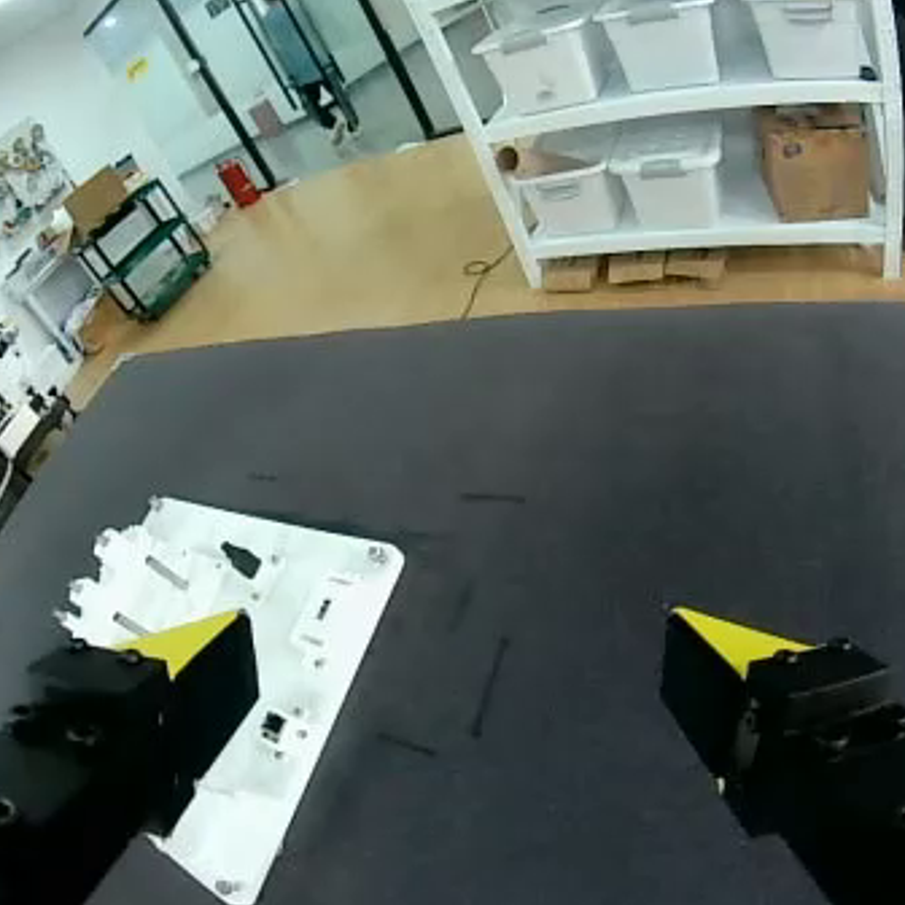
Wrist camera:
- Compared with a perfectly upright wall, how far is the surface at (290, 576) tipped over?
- 88°
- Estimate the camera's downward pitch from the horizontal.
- 44°
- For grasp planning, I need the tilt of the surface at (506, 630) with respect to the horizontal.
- 0°
